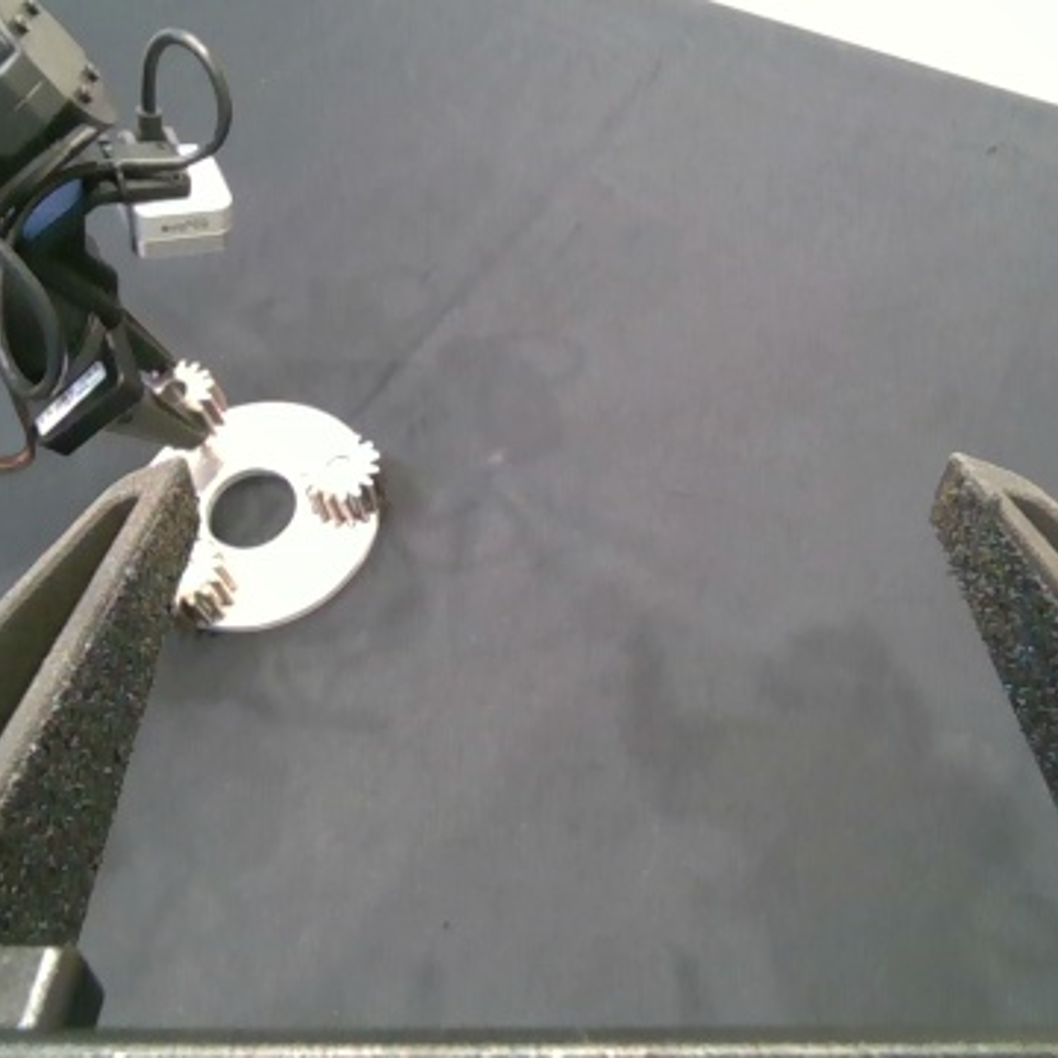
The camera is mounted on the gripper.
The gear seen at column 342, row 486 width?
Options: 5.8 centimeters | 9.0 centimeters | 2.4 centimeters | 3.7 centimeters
3.7 centimeters
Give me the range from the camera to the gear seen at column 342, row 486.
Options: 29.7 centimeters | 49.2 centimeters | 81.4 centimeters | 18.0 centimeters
49.2 centimeters
